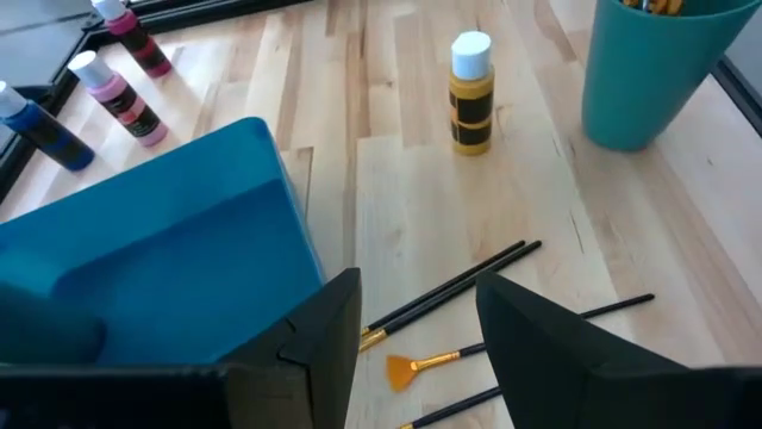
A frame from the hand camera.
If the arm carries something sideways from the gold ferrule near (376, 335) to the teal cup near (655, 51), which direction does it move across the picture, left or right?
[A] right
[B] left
A

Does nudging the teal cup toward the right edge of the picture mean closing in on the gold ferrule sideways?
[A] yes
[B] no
B

